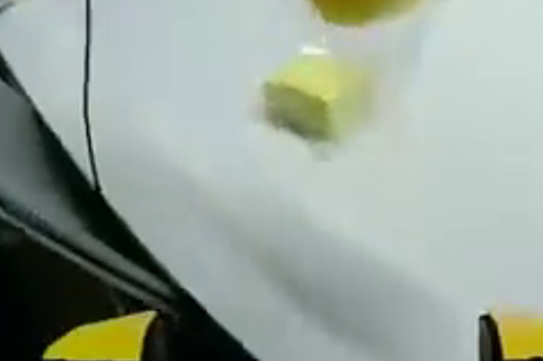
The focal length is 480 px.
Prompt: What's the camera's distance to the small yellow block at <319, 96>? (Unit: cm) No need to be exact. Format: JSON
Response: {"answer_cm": 42}

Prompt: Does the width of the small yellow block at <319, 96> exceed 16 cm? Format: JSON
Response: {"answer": false}

